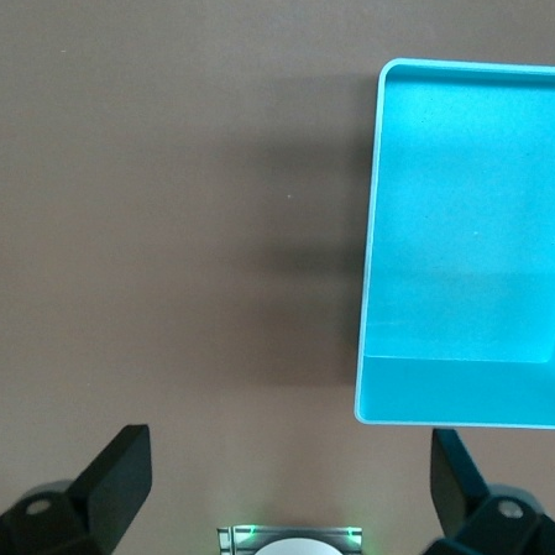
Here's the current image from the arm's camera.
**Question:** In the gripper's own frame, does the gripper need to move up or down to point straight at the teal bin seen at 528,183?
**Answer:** Up

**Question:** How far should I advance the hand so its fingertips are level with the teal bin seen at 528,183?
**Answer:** 31.3 centimeters

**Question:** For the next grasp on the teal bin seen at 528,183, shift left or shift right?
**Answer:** Right

